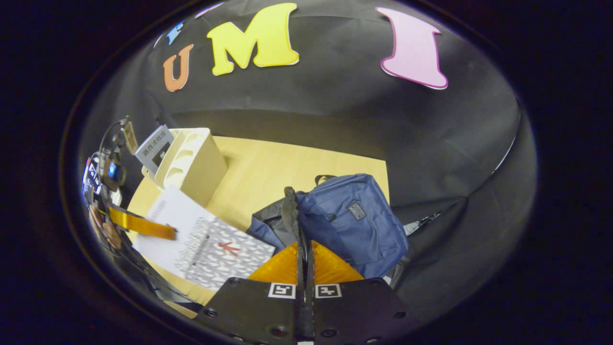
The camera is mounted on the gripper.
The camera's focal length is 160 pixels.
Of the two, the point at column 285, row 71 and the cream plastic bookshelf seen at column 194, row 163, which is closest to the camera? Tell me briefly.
the point at column 285, row 71

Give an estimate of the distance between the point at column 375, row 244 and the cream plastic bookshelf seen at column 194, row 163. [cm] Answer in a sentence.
I get 53.1 cm.

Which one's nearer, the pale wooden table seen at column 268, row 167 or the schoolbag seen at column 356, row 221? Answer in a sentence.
The schoolbag is in front.

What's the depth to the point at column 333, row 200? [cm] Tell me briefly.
Estimated at 38.7 cm.

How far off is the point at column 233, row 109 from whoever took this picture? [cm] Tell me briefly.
48.6 cm or so.

